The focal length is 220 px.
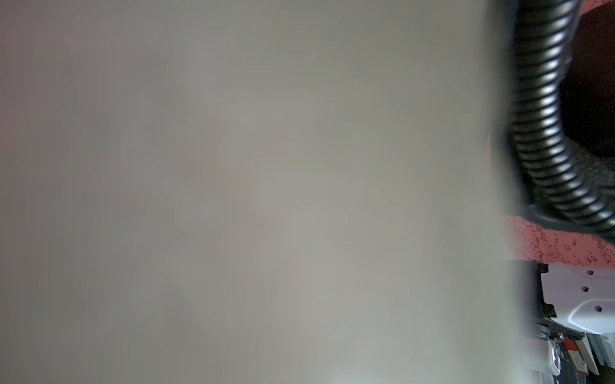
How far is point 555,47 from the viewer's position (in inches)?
3.54

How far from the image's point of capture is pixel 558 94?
3.72 inches

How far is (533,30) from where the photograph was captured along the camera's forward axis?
0.095 meters

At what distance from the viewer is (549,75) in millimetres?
95

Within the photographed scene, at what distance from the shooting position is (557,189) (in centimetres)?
10.4
